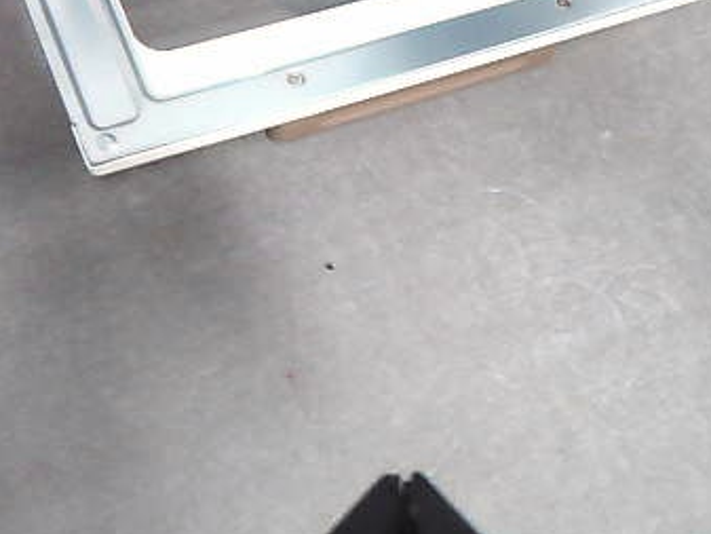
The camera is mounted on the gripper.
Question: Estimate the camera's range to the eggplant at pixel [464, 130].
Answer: The camera can't see the eggplant from here.

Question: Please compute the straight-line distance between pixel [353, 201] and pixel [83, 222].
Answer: Around 109 millimetres

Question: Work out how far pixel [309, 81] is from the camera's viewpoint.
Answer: Around 374 millimetres

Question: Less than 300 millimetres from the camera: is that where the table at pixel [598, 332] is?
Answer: No

